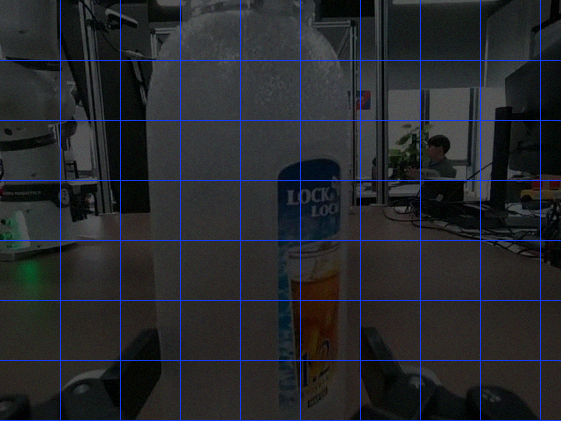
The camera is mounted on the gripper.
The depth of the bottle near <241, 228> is 4.7 inches.
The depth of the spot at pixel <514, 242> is 27.0 inches.
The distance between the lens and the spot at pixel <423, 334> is 13.5 inches.
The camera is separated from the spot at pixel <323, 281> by 5.2 inches.
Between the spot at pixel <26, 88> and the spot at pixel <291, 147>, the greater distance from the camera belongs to the spot at pixel <26, 88>.
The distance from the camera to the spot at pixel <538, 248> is 24.2 inches.
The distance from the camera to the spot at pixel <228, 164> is 4.5 inches.
